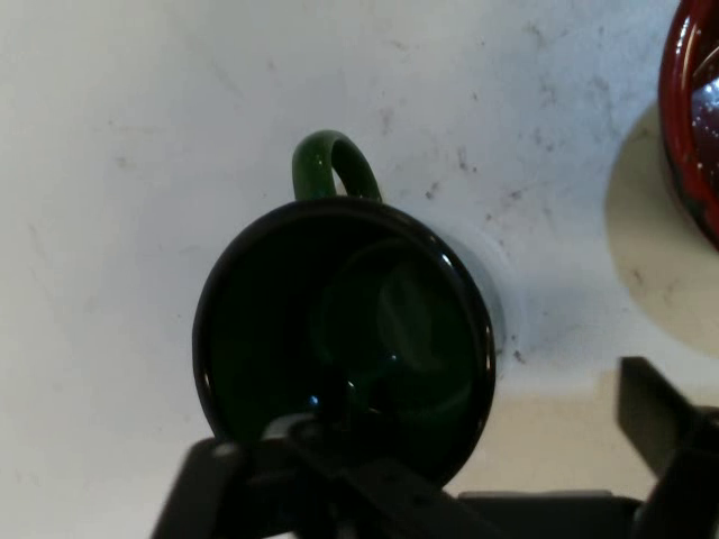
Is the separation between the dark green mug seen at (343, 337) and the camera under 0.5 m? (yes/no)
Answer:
yes
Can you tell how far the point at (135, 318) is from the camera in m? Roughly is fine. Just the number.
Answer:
0.30
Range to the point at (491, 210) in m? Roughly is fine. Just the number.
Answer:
0.25
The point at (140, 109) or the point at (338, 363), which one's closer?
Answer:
point at (338, 363)
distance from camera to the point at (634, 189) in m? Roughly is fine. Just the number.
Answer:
0.23
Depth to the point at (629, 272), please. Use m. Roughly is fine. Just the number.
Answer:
0.23
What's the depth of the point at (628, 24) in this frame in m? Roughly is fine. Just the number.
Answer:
0.23
